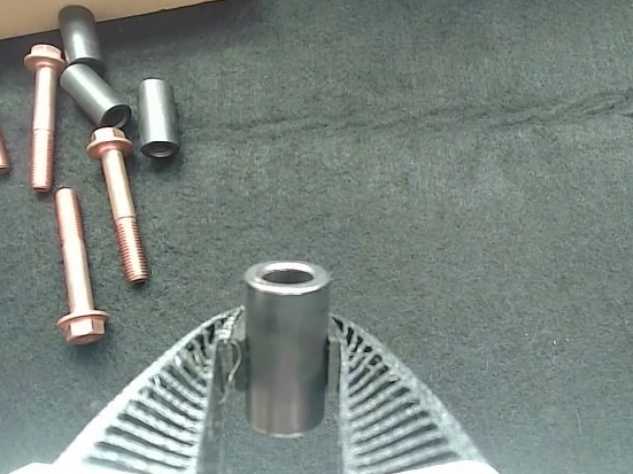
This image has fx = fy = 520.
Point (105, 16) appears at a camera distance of 28 cm.
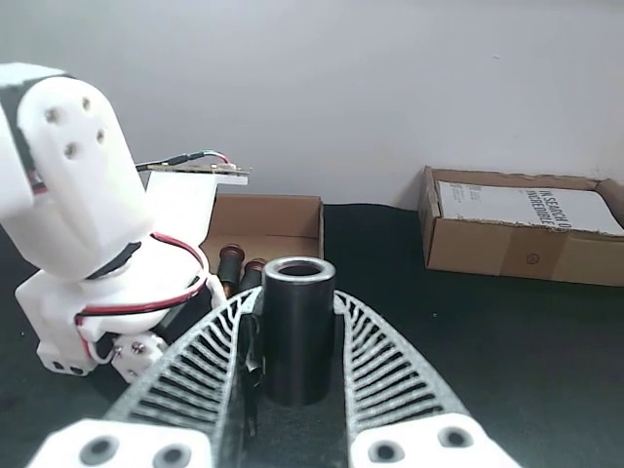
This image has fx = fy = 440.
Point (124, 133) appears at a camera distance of 48 cm.
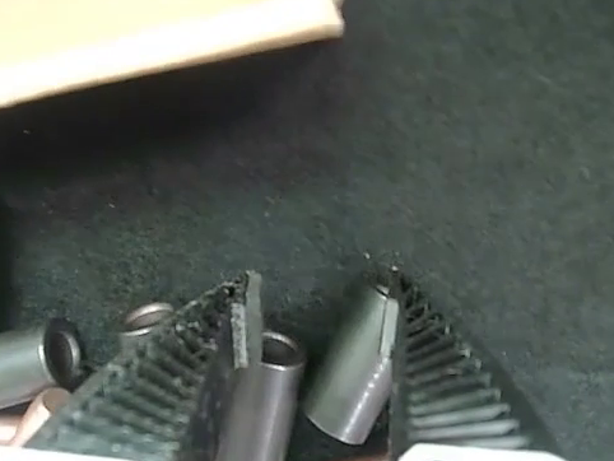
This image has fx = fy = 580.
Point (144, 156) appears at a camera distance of 13 cm.
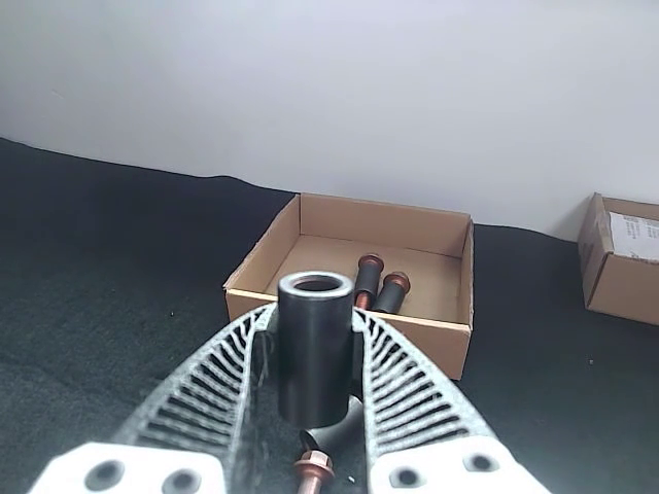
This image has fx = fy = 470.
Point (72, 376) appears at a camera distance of 29 cm.
